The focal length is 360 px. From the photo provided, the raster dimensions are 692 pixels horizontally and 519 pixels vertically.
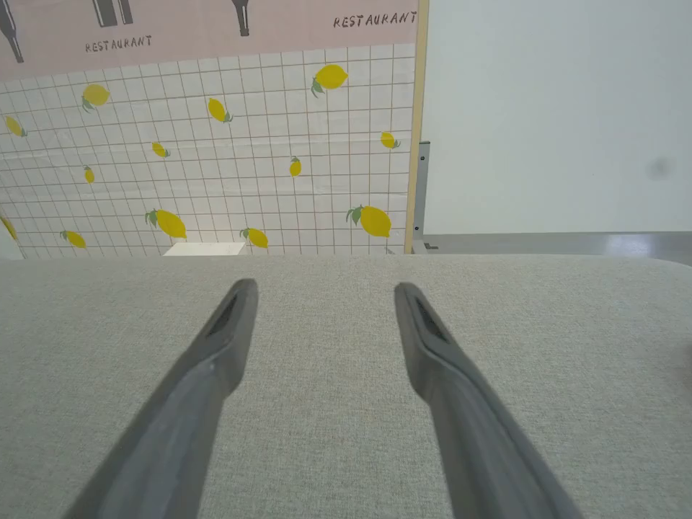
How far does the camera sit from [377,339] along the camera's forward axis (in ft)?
1.032

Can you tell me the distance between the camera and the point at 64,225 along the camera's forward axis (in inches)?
40.40

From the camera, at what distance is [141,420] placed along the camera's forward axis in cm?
6.1

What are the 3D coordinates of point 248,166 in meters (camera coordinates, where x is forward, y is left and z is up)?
(0.910, 0.252, 0.241)

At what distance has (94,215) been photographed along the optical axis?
1.003 m

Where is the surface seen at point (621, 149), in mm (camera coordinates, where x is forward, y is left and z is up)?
(1016, -751, 300)

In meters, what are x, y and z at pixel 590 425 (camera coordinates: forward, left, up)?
(0.242, -0.159, -0.108)

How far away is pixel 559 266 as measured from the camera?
0.438m

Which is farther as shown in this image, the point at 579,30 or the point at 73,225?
the point at 73,225

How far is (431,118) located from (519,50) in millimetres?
255

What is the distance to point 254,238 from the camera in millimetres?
1011

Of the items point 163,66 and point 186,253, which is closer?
point 163,66

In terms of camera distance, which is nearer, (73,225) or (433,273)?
(433,273)

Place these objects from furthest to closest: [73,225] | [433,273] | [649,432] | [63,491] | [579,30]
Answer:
[73,225]
[579,30]
[433,273]
[649,432]
[63,491]

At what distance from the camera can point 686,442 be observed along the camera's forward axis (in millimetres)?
230

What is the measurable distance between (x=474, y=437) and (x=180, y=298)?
374 mm

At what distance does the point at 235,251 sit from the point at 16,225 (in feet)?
2.474

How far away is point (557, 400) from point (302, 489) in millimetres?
184

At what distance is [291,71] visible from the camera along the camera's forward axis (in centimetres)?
79.9

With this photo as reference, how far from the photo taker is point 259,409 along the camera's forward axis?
0.252 meters

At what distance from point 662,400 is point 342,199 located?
2.506ft

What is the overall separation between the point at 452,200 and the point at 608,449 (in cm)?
94.2

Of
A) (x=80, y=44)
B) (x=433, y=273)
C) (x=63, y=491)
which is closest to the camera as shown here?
(x=63, y=491)
